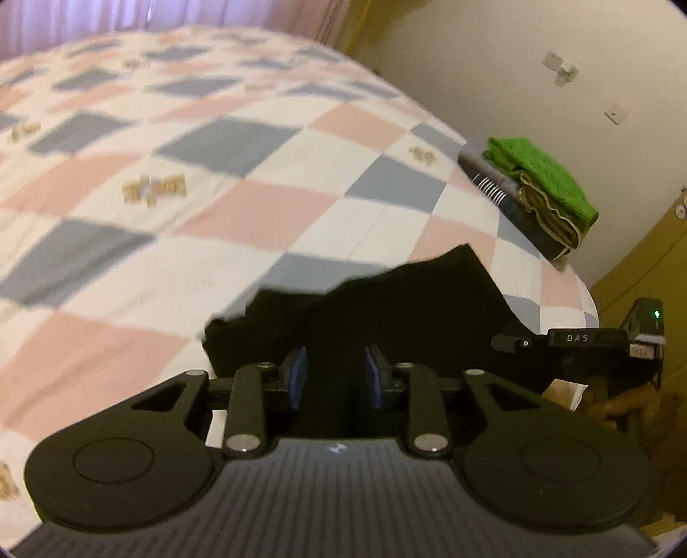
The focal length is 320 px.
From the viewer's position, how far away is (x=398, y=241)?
15.56 inches

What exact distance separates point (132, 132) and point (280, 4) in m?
1.606

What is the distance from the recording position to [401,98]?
80.9cm

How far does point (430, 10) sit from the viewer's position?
129.8 cm

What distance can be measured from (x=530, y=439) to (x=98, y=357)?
0.263 m

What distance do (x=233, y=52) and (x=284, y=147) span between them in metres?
0.540

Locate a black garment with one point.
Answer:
(408, 309)

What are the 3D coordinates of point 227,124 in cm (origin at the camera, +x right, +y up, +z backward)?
(-16.5, 22.9, -42.3)

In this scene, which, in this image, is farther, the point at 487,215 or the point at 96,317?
the point at 487,215

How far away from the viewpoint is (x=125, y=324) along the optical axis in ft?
0.701

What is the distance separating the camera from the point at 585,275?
1.243 m

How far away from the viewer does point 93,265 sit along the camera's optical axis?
0.237 metres

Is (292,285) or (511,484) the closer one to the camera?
(511,484)

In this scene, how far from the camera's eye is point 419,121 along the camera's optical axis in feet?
2.222

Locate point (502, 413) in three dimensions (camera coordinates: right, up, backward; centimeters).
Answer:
(4.1, -3.4, -6.6)

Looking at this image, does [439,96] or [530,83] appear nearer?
[530,83]

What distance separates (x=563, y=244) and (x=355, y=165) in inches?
16.75

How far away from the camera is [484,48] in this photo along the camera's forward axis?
120.9 cm
